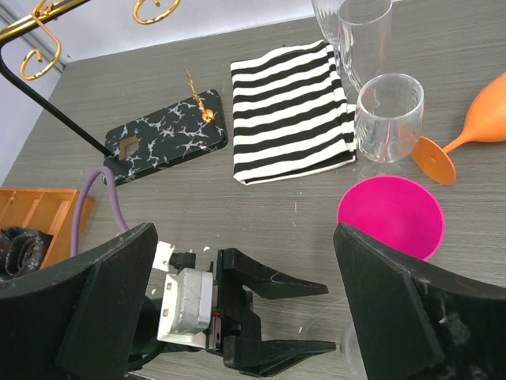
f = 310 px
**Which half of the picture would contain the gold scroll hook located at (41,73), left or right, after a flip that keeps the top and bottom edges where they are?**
right

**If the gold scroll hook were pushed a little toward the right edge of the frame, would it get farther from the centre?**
no

